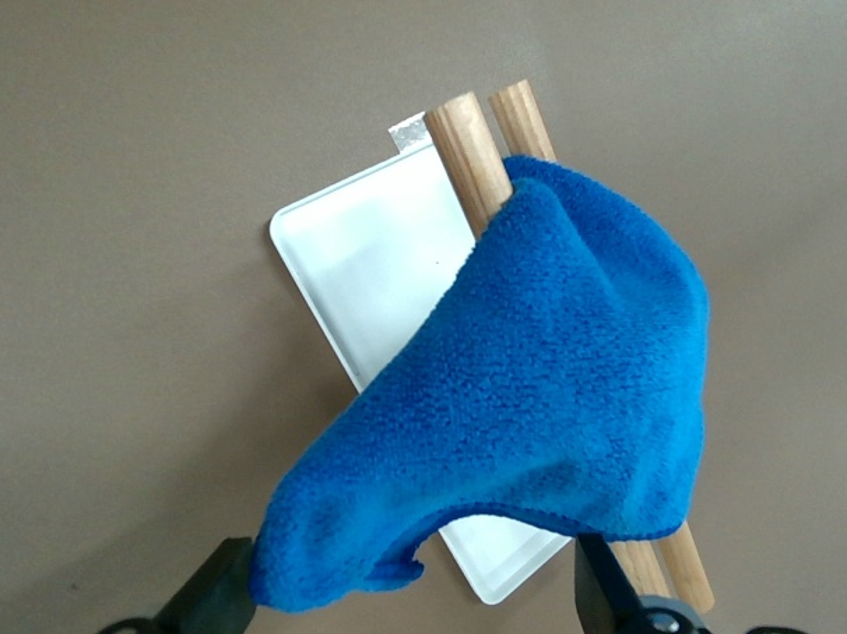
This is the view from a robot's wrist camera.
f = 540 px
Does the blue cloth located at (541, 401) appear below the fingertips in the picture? no
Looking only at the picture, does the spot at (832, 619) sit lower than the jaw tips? yes
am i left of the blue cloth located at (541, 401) yes
